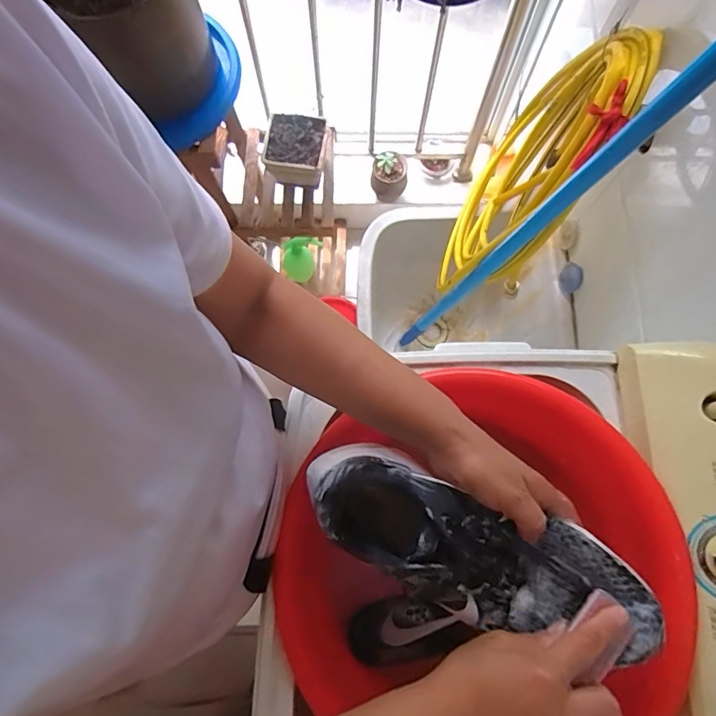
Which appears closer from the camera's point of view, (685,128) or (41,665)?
(41,665)

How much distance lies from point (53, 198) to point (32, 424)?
97 mm

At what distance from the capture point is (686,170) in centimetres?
70.5

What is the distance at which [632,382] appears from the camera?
504mm

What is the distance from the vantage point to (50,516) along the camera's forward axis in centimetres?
21.6

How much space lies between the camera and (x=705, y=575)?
0.419 m

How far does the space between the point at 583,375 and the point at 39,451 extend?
497mm

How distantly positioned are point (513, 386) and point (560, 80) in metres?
0.651

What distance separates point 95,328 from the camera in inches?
8.67

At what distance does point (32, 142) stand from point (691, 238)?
876 millimetres

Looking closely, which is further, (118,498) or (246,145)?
(246,145)

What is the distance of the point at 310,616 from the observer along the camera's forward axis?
47.6 centimetres

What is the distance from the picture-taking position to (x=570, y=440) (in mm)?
463

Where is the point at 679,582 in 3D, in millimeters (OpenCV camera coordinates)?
(280, 195, 418)

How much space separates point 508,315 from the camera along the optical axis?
40.53 inches

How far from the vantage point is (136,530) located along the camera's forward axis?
0.249 m

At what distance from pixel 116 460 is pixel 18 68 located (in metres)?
0.171

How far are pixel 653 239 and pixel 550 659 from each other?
2.372ft

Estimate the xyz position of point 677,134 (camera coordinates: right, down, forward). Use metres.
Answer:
(0.451, -0.315, 0.678)

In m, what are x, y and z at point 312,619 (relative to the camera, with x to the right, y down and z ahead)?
(-0.045, 0.259, 0.476)

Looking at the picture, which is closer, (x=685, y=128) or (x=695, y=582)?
(x=695, y=582)

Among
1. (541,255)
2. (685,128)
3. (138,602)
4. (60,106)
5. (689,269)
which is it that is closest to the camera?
(60,106)

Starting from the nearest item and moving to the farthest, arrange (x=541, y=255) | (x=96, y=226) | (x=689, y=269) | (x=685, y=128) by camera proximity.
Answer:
1. (x=96, y=226)
2. (x=685, y=128)
3. (x=689, y=269)
4. (x=541, y=255)
